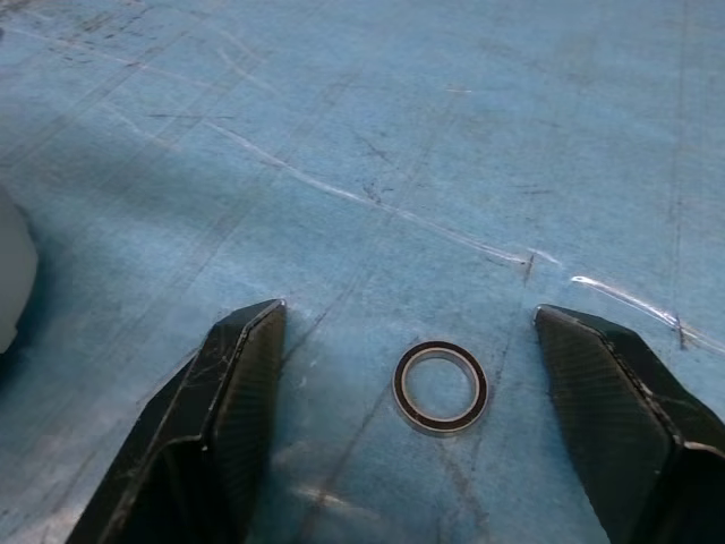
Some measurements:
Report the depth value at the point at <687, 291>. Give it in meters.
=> Its depth is about 0.12 m.
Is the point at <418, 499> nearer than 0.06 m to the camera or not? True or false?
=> False.
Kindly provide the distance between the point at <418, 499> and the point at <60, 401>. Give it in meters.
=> It's about 0.08 m.
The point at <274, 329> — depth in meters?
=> 0.10 m, roughly.
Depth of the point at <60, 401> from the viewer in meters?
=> Depth: 0.10 m.
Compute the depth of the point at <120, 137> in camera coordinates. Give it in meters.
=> It's 0.15 m away.
